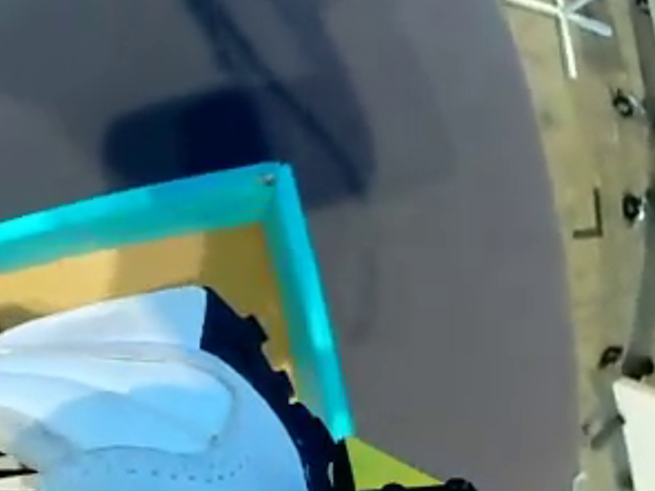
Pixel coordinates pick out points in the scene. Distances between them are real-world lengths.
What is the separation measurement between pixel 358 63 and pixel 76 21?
0.223 meters

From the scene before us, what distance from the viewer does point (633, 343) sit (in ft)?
4.109

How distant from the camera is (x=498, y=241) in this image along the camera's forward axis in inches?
13.88

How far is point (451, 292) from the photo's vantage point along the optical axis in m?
0.345

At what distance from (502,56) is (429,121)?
0.099 m

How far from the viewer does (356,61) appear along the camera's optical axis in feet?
1.099

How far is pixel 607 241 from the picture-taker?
1.238m

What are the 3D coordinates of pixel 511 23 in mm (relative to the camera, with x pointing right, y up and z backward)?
(551, 657, -1207)

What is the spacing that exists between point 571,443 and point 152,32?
49.7 centimetres

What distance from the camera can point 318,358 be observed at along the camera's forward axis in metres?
0.183

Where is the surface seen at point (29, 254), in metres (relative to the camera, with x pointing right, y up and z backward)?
(-0.168, -0.004, -0.229)

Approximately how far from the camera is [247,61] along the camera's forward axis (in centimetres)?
32.1

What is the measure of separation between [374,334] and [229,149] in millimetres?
166

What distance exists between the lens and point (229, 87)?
1.045 feet

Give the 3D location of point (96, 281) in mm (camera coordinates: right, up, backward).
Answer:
(-158, -24, -295)

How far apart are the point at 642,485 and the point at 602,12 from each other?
1569 mm

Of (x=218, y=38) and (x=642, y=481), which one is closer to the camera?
(x=218, y=38)

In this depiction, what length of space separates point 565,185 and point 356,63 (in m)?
1.101

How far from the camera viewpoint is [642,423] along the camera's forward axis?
103.7cm

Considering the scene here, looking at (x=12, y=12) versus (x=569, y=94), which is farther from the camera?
(x=569, y=94)

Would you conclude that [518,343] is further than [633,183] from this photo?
No
